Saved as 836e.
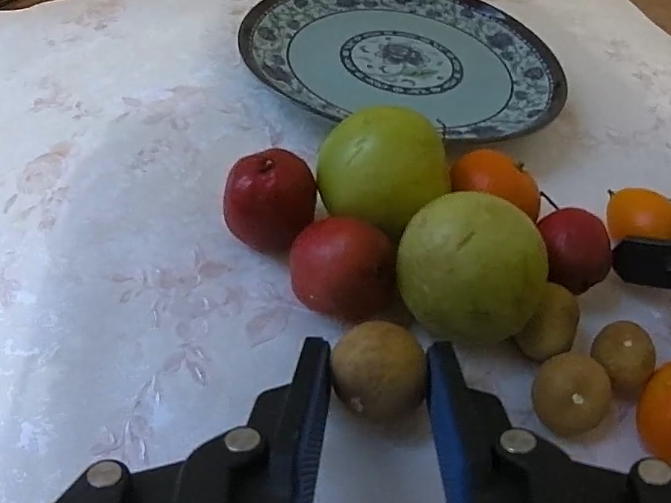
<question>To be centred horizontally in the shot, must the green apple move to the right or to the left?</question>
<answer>Left.</answer>
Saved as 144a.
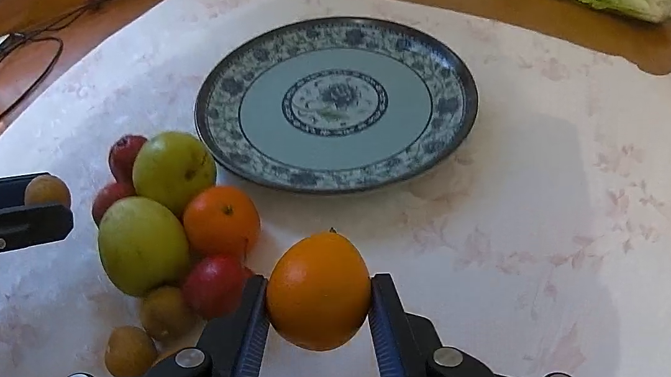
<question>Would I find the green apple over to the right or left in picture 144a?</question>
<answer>Left.</answer>
